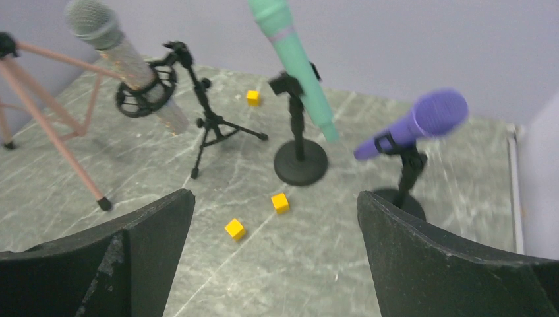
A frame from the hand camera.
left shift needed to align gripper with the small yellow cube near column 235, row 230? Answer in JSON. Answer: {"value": true}
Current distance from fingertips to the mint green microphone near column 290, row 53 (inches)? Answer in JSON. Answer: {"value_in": 10.4}
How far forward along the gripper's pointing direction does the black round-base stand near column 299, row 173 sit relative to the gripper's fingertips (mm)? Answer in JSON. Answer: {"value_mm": 256}
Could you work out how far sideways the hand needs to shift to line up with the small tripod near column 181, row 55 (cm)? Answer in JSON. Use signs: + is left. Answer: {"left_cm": 15.4}
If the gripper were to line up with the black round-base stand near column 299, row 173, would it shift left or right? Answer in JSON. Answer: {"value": "right"}
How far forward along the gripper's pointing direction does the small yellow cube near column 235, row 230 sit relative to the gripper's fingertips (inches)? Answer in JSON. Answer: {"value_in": 5.5}
